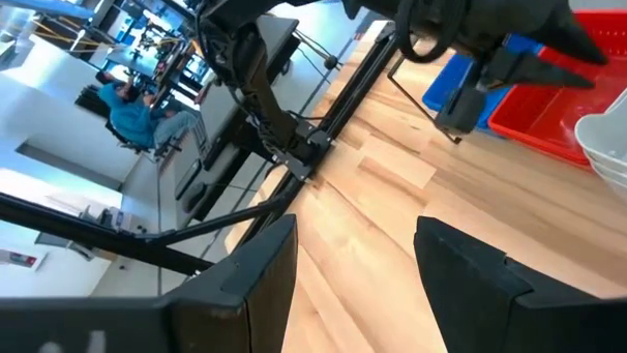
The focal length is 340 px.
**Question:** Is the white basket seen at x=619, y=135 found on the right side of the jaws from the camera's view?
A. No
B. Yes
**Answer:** B. Yes

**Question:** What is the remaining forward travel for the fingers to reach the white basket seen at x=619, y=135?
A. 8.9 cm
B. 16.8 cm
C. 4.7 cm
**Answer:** B. 16.8 cm

